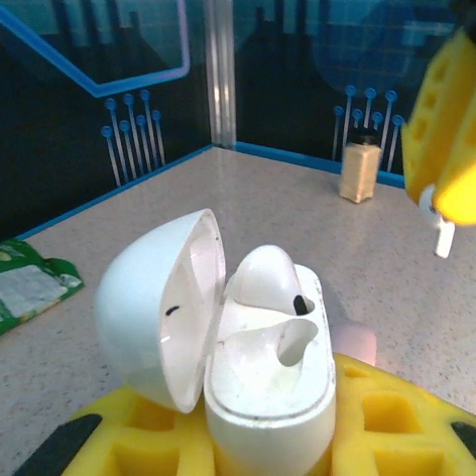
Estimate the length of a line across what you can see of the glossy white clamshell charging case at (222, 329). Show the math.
Physical size ≈ 4.2 cm
Edge pixels: (130, 244), (332, 432)
Size in the image = √((332 − 130)² + (432 − 244)²) = 276 px
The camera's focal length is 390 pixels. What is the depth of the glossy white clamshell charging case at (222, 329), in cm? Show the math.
Distance = focal length × physical size ÷ size in the image = 390 × 4.2 ÷ 276 = 5.9 cm
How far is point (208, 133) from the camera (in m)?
0.84
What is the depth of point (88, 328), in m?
0.38
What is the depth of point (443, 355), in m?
0.35
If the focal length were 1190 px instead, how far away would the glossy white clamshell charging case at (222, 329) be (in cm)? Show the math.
Distance = focal length × physical size ÷ size in the image = 1190 × 4.2 ÷ 276 = 18.1 cm
